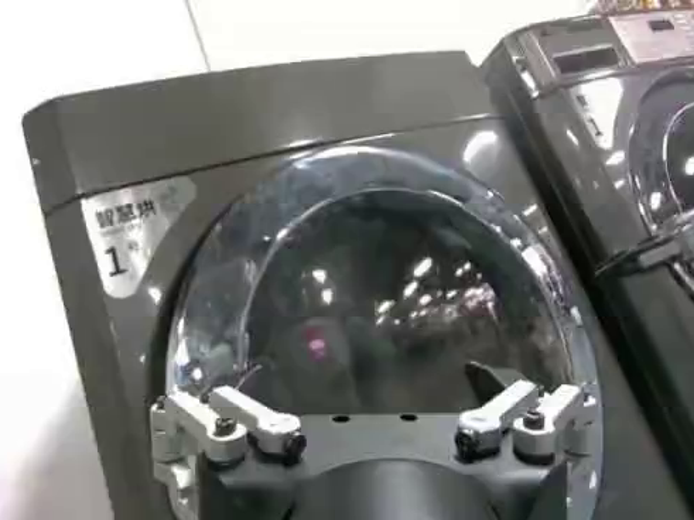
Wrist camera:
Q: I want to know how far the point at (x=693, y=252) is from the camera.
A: Approx. 35.1 cm.
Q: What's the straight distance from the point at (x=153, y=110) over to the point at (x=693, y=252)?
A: Approx. 56.9 cm.
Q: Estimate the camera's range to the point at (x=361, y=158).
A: Approx. 60.2 cm.
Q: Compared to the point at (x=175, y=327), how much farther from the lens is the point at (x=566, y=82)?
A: Approx. 33.2 cm.
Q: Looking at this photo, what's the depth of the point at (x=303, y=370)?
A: Approx. 54.5 cm.
